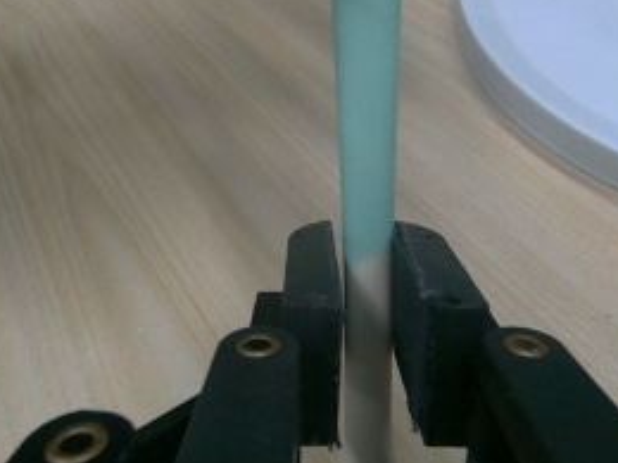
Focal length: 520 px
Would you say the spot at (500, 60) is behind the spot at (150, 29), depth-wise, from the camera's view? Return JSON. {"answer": false}
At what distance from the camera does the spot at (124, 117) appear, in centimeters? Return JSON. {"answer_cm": 19.3}
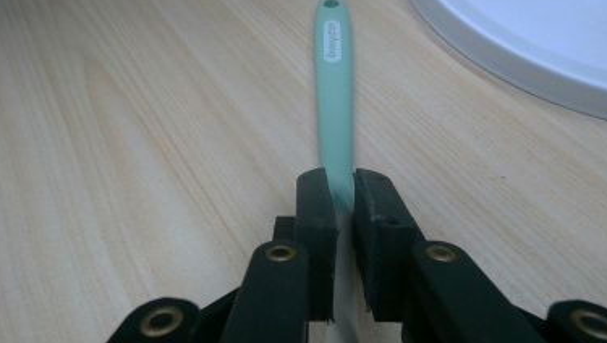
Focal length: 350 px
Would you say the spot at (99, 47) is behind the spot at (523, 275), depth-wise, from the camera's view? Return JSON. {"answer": true}
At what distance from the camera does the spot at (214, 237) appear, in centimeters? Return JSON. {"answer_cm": 11.4}
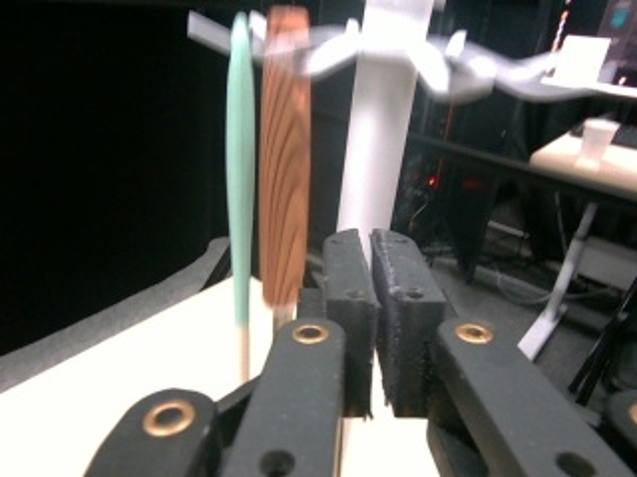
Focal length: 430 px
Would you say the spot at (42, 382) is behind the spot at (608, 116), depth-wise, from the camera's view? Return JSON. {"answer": false}
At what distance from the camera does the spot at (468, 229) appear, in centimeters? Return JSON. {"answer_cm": 168.5}
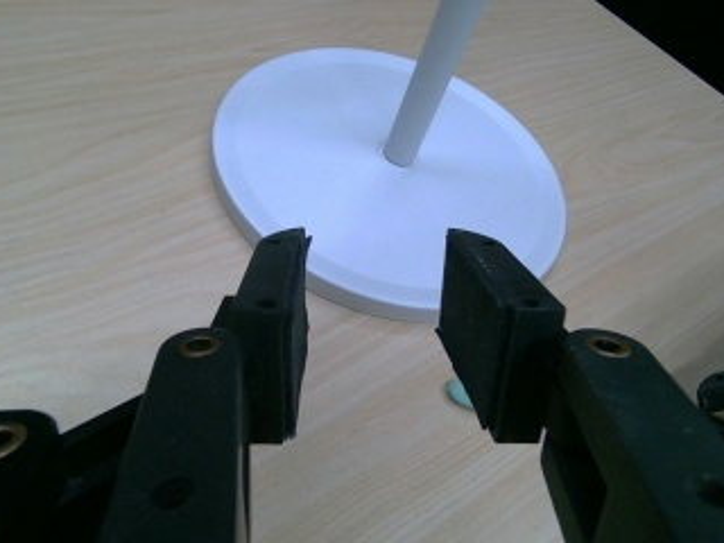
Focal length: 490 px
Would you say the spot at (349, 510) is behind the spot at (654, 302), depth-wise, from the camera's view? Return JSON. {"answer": false}
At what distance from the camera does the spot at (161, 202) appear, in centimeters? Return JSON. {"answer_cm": 23.8}
